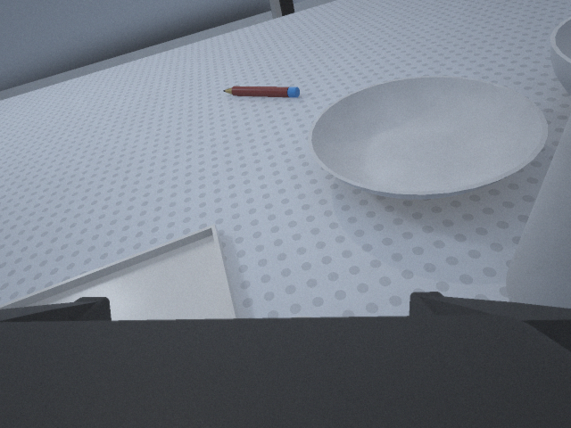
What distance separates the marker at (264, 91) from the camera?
About 40.9 cm
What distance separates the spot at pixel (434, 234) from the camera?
About 21.1 cm
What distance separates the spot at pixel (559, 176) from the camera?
About 12.0 cm
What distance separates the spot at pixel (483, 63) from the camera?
About 36.0 cm
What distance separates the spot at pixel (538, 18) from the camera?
About 41.5 cm
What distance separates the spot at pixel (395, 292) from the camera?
About 18.8 cm
